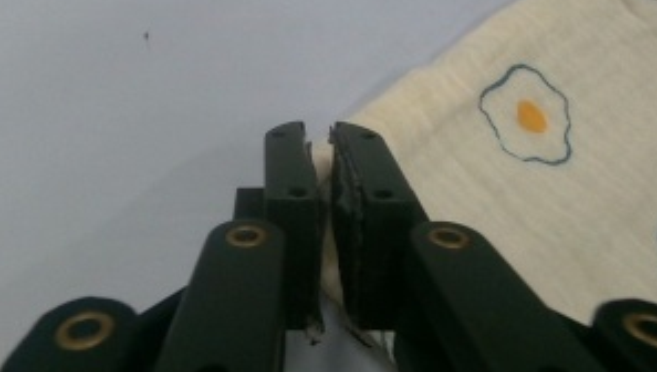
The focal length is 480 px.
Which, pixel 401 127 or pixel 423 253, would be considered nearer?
pixel 423 253

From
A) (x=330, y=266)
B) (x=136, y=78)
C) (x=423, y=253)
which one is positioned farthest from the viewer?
(x=136, y=78)

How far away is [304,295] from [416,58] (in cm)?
8.3

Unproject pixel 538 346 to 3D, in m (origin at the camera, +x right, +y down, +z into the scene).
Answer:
(0.023, 0.018, 0.056)

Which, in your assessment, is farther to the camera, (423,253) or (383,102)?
(383,102)

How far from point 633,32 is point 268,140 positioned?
0.415 ft

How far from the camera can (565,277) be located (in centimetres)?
10.8

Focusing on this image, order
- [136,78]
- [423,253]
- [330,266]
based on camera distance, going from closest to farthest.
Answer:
[423,253]
[330,266]
[136,78]

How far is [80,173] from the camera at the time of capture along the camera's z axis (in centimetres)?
10.6

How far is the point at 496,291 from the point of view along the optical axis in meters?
0.065

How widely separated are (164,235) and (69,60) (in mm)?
54

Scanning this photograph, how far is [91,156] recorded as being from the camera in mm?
108

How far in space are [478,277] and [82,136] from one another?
9.3 centimetres

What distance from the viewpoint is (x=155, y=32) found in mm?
126

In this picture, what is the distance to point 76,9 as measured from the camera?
0.407 ft

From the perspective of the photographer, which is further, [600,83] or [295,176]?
[600,83]

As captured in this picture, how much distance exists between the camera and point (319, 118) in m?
0.124

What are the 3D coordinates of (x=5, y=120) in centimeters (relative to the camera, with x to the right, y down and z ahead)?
(-7.7, -1.6, 10.8)

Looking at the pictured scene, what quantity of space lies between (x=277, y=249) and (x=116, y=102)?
0.070 meters

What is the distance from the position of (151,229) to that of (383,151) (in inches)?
2.10

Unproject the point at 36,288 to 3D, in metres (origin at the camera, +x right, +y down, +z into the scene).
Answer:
(-0.060, 0.021, 0.094)

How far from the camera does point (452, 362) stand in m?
0.062

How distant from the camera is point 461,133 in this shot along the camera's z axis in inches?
4.64
